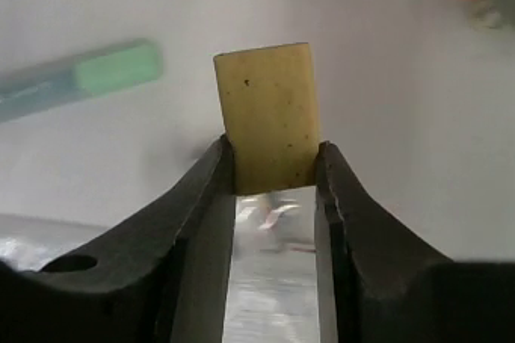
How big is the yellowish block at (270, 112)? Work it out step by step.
Actual size: about 3.4 cm
Edges: (261, 48), (281, 189)
Size in the image = sqrt((281 - 261)^2 + (189 - 48)^2) = 142 px
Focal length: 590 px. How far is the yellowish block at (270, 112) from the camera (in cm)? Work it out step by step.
Depth = focal length * actual size / size in the image = 590 * 3.4 / 142 = 14.1 cm
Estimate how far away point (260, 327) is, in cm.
34.1
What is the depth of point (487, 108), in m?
0.389
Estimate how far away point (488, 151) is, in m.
0.387
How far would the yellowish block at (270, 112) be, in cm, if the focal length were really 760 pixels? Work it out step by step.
Depth = focal length * actual size / size in the image = 760 * 3.4 / 142 = 18.2 cm
